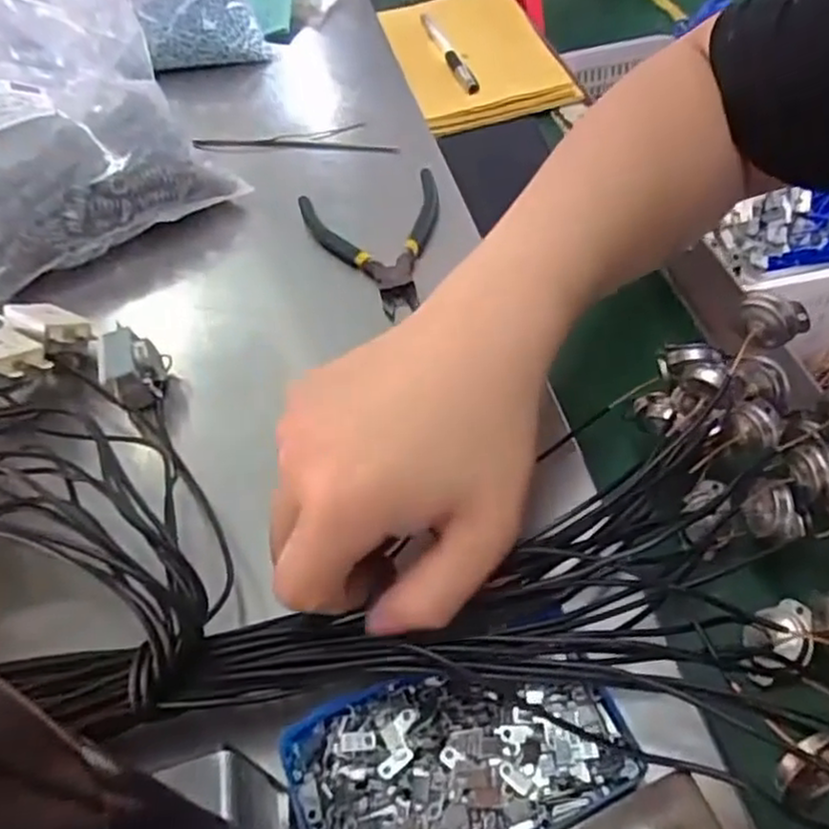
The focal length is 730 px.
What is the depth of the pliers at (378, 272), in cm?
44.5
